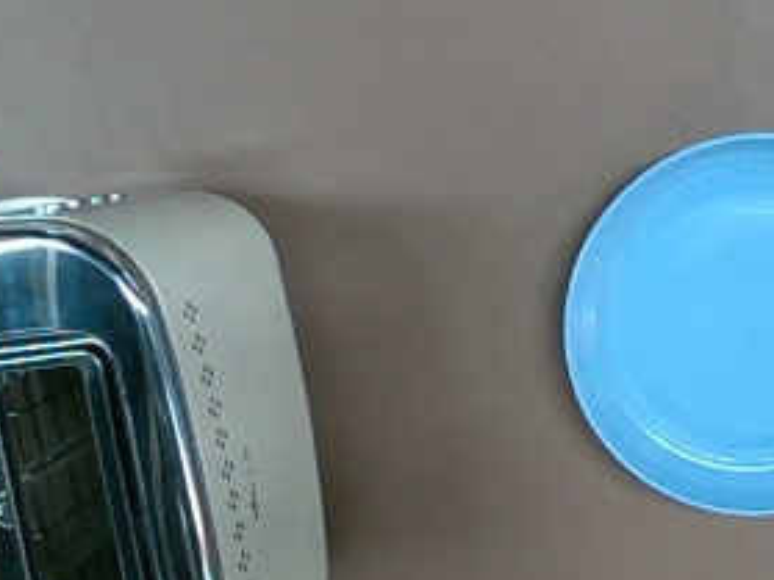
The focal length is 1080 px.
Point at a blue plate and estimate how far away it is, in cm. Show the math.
Pixel: (761, 298)
Edge pixels: (758, 134), (758, 512)
Size in the image = 512 − 134 = 378 px
Real size ≈ 19.8 cm
Distance from the camera = focal length × real size ÷ size in the image = 1080 × 19.8 ÷ 378 = 56.6 cm
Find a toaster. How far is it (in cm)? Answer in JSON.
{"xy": [106, 339], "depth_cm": 39.1}
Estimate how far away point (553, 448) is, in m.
0.58
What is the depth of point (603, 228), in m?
0.54
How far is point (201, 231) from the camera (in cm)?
47.2
